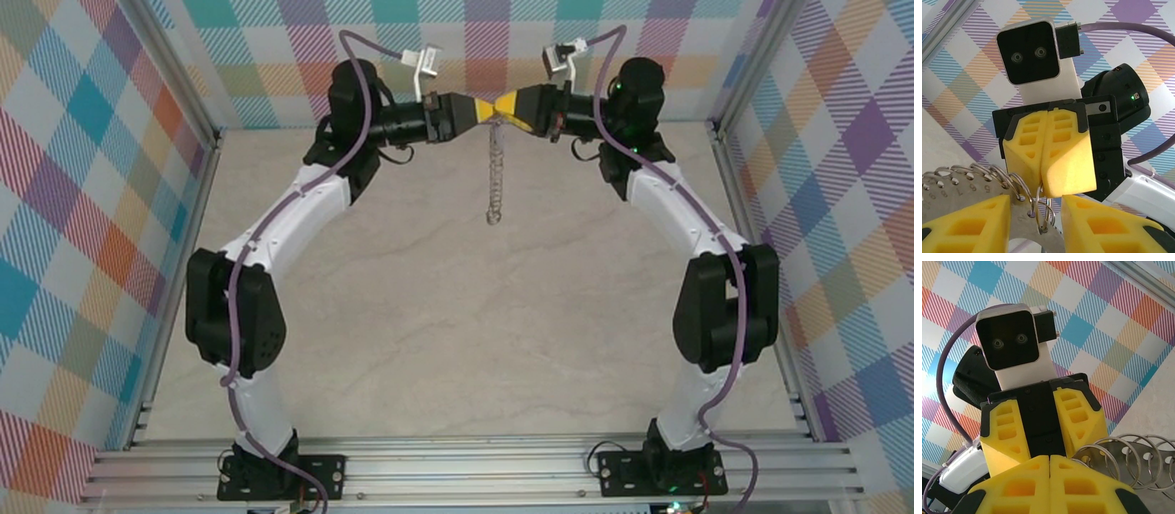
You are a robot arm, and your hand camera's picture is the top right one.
sideways move needed to align with the curved grey metal strip near column 937, row 192?
Answer:
left by 53 millimeters
